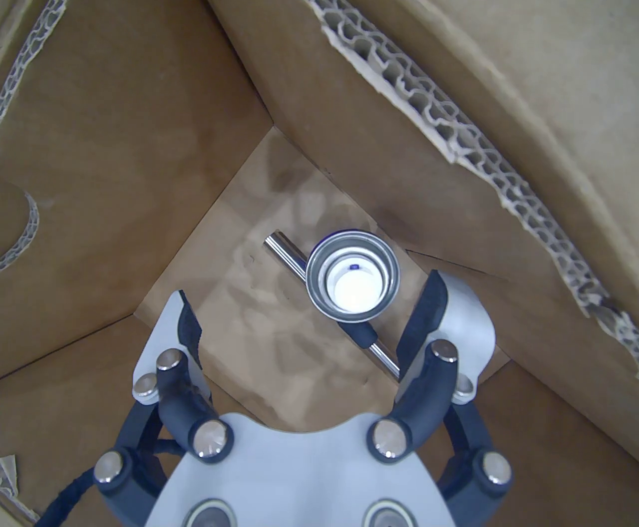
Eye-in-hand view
Seen from the camera, of the spot at (261, 409) and the spot at (442, 389) the further one is the spot at (261, 409).
Between the spot at (445, 194) and the spot at (60, 227), the more distant from the lens is the spot at (60, 227).
The camera sees the spot at (429, 425) at a depth of 63 mm.
